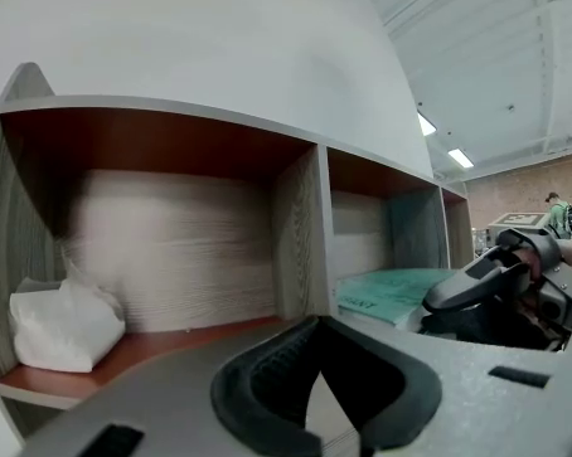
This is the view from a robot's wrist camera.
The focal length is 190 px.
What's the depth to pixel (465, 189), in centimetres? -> Approx. 42.1 cm.
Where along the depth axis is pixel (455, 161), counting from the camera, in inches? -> Approx. 124.6 in.
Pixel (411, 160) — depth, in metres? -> Approx. 0.514 m.
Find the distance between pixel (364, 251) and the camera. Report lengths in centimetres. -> Approx. 36.8 cm.
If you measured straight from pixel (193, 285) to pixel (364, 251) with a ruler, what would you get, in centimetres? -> Approx. 31.2 cm.
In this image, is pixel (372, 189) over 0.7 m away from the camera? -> Nope.
